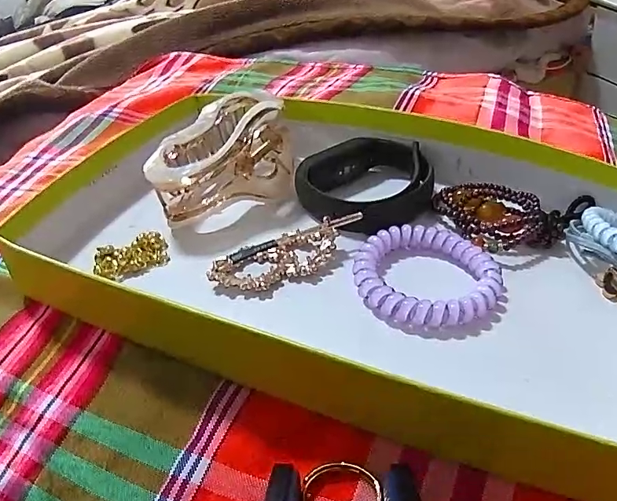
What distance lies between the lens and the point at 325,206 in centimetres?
20.0

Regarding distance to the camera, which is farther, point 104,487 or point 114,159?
point 114,159

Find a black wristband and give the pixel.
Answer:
(365, 182)

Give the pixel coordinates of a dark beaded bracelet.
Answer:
(490,213)

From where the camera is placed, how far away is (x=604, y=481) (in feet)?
0.306

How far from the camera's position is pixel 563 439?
0.091m

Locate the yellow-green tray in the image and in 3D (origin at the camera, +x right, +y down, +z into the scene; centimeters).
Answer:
(498, 445), at (4.6, 4.6, 10.4)

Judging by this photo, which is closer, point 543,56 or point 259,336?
point 259,336

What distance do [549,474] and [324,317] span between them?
0.293 ft

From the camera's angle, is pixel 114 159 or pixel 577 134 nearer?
pixel 114 159

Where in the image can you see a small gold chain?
[133, 257]

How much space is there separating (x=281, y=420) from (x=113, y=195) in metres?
0.158

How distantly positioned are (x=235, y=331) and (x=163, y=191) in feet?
0.300

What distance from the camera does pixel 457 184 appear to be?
230 mm

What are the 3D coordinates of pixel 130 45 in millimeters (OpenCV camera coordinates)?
(-213, -258, 523)

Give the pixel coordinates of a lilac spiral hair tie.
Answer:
(427, 280)

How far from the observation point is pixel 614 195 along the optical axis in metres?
0.193

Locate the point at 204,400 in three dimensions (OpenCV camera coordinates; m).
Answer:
(-0.033, 0.045, 0.143)

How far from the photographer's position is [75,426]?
138 millimetres

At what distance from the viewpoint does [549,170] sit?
0.206 metres

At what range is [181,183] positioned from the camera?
0.188m

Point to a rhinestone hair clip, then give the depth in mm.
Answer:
(274, 261), 186 mm

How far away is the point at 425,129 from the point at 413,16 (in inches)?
17.88
